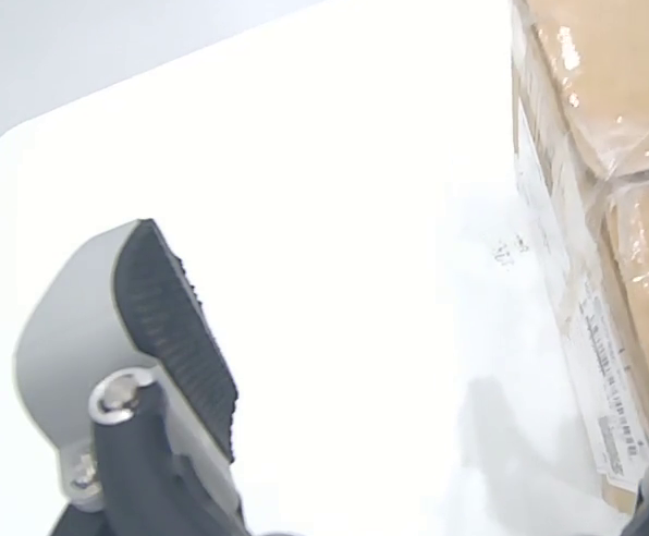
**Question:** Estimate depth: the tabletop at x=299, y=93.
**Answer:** 44.7 cm

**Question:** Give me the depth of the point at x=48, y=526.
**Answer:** 38.9 cm

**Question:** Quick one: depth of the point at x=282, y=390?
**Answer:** 36.7 cm

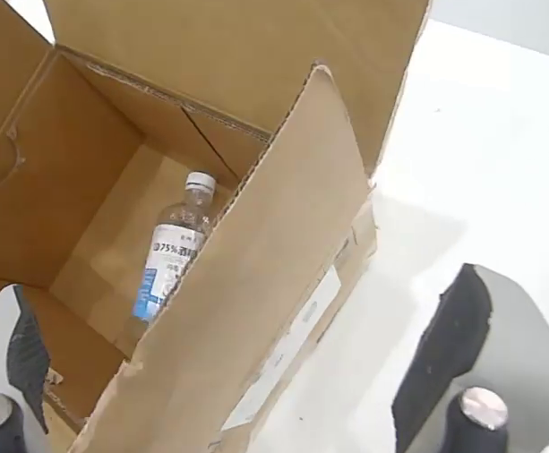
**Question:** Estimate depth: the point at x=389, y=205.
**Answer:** 42.2 cm

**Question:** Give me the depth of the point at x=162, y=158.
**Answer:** 49.8 cm

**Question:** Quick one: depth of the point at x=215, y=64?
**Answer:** 29.6 cm

